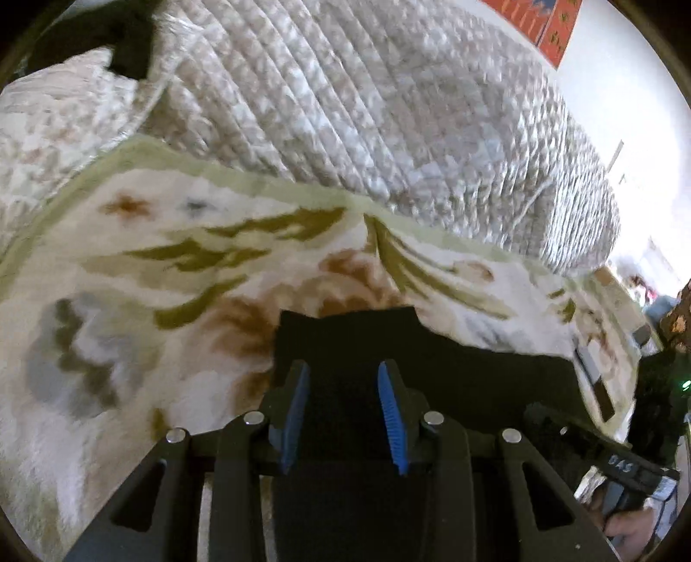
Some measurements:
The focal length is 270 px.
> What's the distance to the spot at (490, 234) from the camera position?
~54.6 centimetres
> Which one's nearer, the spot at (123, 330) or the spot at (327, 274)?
the spot at (123, 330)
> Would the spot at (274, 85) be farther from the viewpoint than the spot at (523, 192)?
no
